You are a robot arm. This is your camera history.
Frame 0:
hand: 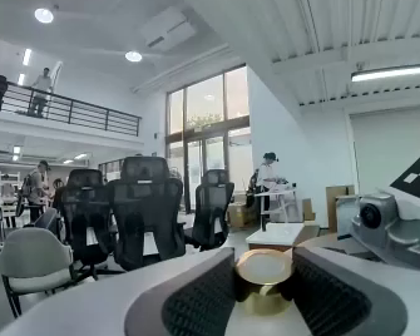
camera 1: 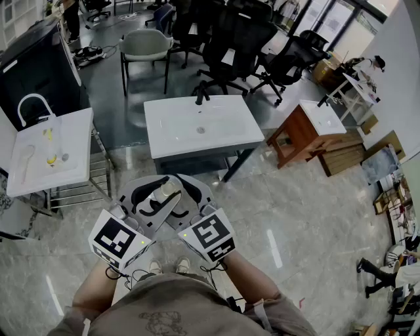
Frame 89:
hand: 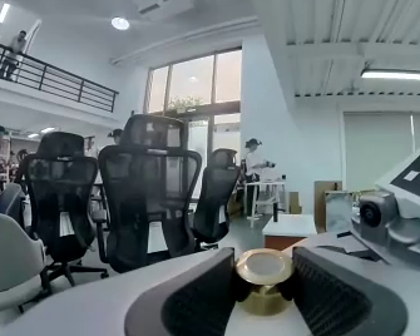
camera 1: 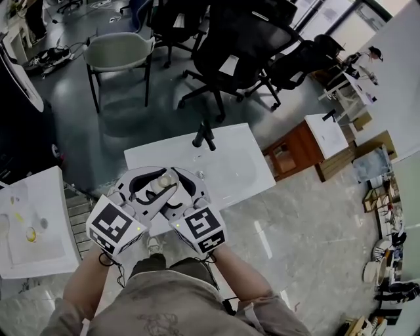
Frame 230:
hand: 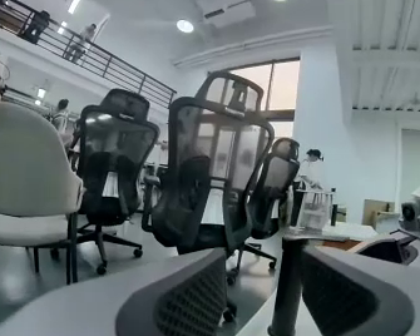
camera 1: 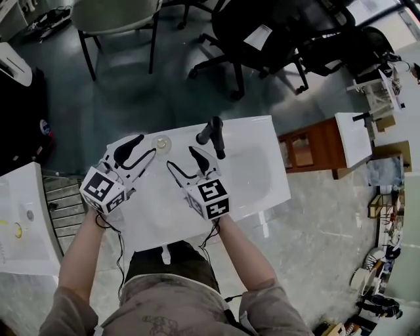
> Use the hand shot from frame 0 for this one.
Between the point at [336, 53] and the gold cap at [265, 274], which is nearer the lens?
The gold cap at [265, 274].
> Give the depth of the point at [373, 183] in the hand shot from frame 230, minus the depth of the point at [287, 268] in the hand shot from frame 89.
2.70 m.
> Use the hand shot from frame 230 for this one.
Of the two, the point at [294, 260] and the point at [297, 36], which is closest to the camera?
The point at [294, 260].
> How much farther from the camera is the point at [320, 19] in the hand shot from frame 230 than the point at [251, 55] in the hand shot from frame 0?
1.48 m.
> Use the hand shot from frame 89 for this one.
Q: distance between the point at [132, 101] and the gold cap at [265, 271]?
Approx. 6.93 m.
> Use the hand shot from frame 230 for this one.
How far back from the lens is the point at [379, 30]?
Approx. 1.24 m.
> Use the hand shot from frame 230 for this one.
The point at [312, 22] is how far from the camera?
Approx. 3.56 m.
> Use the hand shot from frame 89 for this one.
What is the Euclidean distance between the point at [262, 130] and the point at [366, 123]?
Approx. 2.42 m.
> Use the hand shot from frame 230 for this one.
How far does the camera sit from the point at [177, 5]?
Approx. 4.61 m.
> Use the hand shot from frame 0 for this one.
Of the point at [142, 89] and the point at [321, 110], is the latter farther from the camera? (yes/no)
No.
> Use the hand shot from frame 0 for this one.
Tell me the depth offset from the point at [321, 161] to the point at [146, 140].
Approx. 3.48 m.
